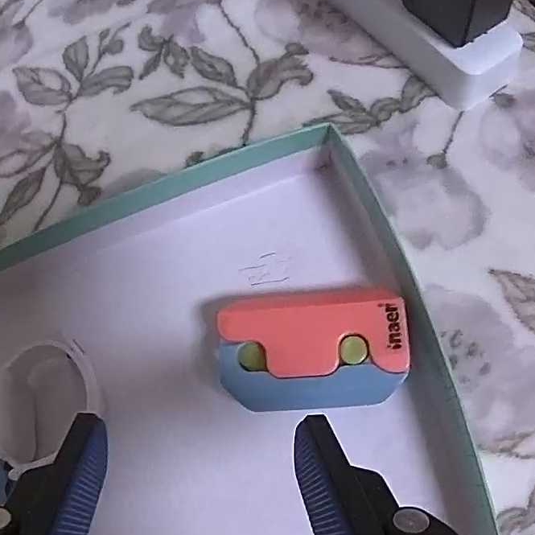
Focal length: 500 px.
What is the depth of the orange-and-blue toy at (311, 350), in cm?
18.3
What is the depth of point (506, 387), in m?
0.171
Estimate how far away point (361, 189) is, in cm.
18.6
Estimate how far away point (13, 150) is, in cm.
26.7
